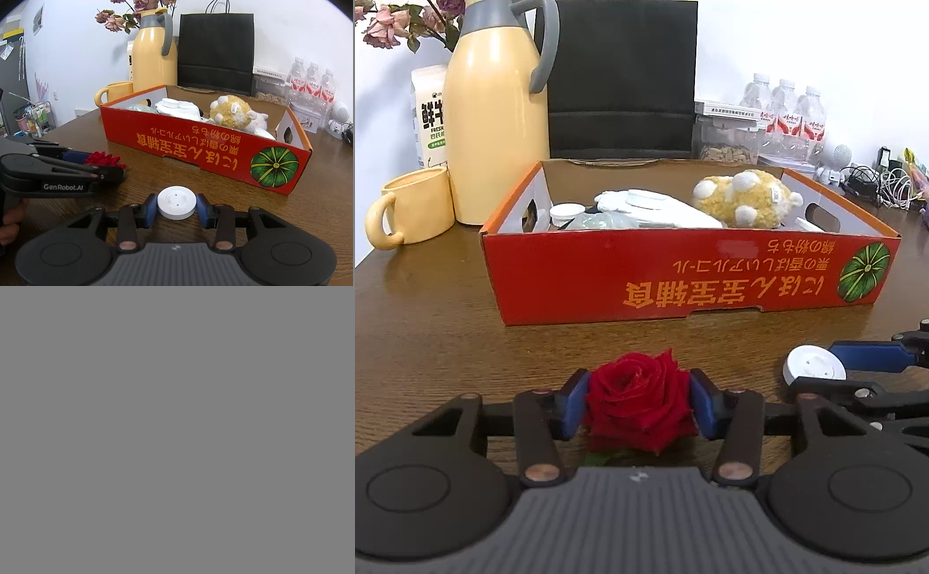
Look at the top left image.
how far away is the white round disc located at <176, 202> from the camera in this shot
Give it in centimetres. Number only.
14.6
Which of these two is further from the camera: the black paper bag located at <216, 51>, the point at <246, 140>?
black paper bag located at <216, 51>
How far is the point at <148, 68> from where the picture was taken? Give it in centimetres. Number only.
40.3
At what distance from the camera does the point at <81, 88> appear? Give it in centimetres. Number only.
95.7
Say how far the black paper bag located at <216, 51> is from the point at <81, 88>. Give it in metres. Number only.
0.988
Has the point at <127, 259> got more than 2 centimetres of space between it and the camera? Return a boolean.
True
